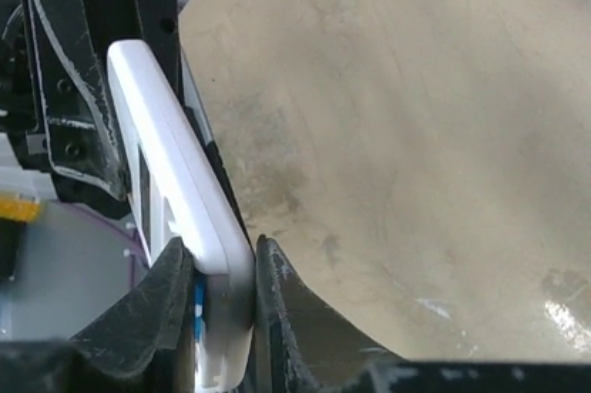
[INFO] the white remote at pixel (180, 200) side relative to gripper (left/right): left
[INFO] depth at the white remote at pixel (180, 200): 13.9cm
